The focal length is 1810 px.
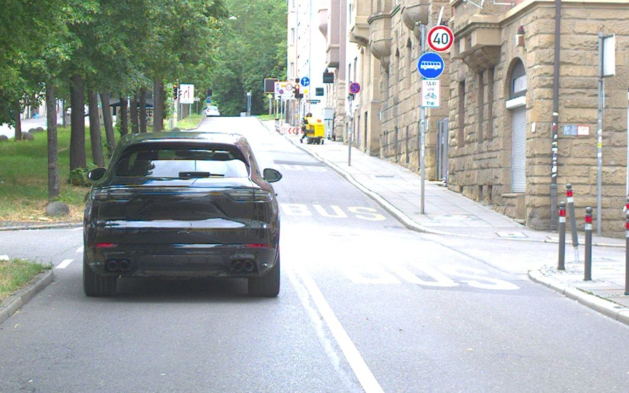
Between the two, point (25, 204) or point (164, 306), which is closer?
point (164, 306)

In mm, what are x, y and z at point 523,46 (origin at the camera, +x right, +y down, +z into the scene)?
(4662, -3336, 40535)

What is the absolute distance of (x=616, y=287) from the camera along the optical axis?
67.7ft

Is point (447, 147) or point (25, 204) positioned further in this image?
point (447, 147)

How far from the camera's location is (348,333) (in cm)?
1515

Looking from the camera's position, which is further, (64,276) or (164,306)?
(64,276)

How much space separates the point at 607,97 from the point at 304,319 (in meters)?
21.6

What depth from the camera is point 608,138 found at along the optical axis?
36.7 m

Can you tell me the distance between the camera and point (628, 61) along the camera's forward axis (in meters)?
36.0

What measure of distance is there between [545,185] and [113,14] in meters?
9.52

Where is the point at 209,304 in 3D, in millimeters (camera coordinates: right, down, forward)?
(-1017, 1041, 17566)

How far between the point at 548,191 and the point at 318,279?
1644 centimetres

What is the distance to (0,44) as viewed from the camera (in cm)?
2238

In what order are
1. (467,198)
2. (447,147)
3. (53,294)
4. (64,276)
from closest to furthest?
(53,294)
(64,276)
(467,198)
(447,147)

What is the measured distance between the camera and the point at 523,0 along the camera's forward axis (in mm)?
41361

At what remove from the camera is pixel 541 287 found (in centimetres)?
2144

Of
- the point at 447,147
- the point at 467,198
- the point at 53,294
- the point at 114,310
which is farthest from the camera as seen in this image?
the point at 447,147

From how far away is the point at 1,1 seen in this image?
71.6 ft

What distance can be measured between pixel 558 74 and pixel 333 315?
68.4ft

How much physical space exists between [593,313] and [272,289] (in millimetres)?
3416

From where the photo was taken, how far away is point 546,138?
123 ft

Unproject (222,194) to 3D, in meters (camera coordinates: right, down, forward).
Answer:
(-0.86, -0.01, 17.05)

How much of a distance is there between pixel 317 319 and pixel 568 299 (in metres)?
4.50
